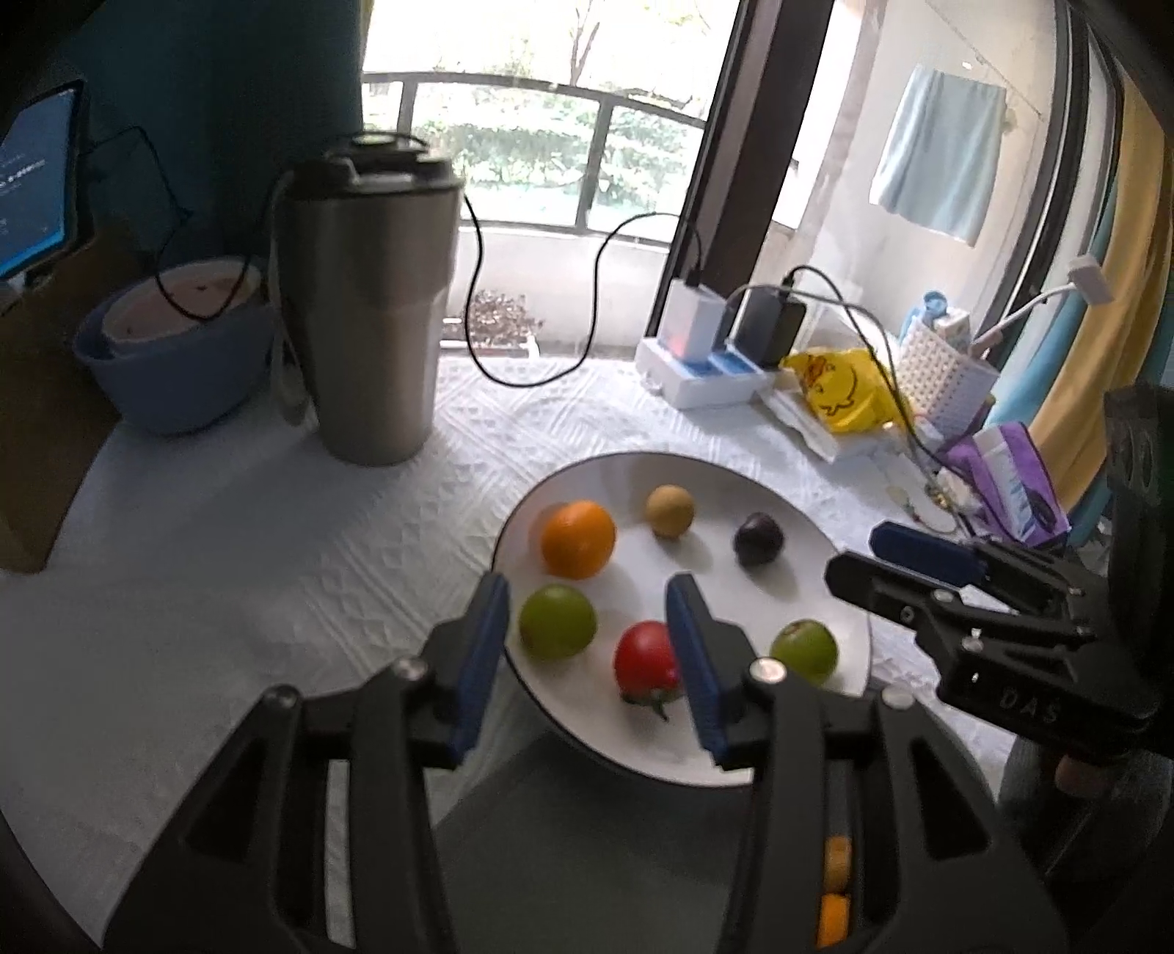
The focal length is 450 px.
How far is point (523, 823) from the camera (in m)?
0.121
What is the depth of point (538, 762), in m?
0.140
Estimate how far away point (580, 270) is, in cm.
166.4
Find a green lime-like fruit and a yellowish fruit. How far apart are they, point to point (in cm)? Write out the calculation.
Green lime-like fruit: at (556, 624), depth ≈ 15.7 cm
Yellowish fruit: at (670, 511), depth ≈ 22.2 cm
Gap in the image plane ≈ 6.4 cm
Depth gap = 22.2 - 15.7 = 6.5 cm
Straight-line distance = √(gap in the image plane² + depth gap²) = √(6.4² + 6.5²) = 9.1 cm
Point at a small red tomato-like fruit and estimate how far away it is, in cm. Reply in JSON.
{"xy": [646, 664], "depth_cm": 14.7}
